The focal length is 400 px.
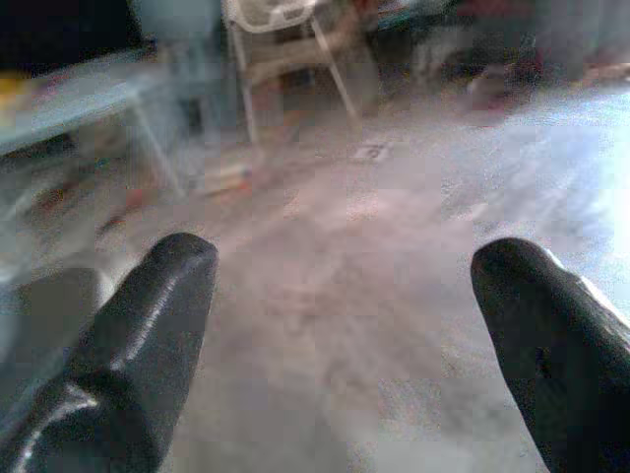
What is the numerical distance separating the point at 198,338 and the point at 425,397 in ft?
2.86

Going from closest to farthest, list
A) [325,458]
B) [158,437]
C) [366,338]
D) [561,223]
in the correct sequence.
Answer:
[158,437]
[325,458]
[366,338]
[561,223]

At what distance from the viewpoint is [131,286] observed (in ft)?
0.24

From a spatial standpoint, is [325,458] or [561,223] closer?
[325,458]

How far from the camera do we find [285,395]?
2.957 ft

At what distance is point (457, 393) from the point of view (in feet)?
2.81

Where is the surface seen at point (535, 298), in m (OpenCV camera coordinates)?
(0.041, 0.012, 0.077)

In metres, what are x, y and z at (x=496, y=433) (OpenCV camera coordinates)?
(0.350, 0.390, 0.797)

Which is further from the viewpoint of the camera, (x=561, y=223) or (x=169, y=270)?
(x=561, y=223)

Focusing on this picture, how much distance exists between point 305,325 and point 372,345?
0.18 meters

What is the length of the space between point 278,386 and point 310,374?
78 millimetres

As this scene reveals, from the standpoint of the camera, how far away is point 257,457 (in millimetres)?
825

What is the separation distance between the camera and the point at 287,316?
41.71 inches

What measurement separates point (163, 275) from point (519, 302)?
0.07 metres

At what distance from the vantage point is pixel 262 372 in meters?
0.94

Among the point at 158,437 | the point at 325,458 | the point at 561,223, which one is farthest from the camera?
the point at 561,223

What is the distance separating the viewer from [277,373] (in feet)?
3.08

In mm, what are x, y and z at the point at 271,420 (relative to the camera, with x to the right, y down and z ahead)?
(-106, 397, 868)

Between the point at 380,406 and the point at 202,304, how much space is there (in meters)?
0.86

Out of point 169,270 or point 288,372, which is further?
point 288,372

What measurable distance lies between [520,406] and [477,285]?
0.03 m

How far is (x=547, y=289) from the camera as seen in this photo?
75 millimetres

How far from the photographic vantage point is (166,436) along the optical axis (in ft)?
0.24
